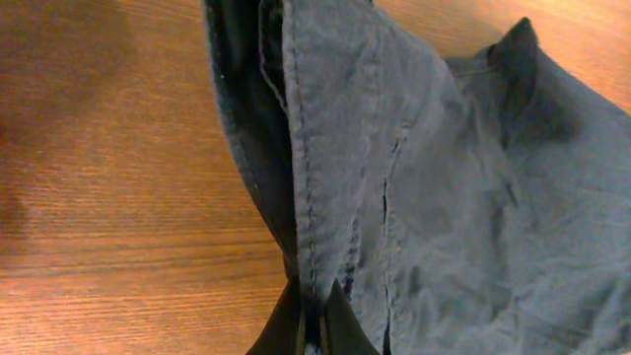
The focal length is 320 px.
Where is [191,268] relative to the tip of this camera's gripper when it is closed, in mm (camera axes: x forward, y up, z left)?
(101, -22, 76)

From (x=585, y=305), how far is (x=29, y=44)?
1.600 feet

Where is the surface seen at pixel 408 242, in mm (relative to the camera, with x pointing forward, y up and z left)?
(249, -49, -72)

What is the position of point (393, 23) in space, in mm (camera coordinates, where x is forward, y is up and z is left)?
(272, 133, -66)

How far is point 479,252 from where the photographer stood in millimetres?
273

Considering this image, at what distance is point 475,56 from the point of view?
31.0 cm

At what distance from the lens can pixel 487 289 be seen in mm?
271

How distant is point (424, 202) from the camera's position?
26.0cm

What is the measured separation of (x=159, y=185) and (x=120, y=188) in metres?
0.021

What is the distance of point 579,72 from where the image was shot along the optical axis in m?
0.368

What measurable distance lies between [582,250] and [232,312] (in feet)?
1.114

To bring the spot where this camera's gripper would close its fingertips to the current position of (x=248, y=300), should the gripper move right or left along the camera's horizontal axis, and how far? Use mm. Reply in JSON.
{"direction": "left", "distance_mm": 42}

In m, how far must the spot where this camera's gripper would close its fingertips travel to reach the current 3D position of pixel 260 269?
0.123

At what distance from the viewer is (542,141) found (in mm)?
320

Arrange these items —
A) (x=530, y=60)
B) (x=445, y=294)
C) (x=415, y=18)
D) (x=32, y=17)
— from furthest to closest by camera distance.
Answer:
(x=530, y=60) → (x=415, y=18) → (x=445, y=294) → (x=32, y=17)

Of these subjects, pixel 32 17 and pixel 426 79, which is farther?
pixel 426 79

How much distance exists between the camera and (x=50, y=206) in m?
0.177

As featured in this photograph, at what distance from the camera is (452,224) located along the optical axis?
268 mm

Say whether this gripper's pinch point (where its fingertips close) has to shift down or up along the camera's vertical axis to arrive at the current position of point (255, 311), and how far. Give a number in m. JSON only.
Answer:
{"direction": "down", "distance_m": 0.052}

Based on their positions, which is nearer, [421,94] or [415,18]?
[421,94]

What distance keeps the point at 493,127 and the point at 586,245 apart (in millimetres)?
156

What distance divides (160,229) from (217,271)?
43 mm

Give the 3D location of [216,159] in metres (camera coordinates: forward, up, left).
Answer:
(0.212, 0.013, 0.066)

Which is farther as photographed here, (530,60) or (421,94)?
(530,60)

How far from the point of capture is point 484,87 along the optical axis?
30.6 centimetres

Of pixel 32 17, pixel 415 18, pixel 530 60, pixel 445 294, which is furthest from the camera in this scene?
pixel 530 60

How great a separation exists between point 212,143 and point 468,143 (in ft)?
0.724
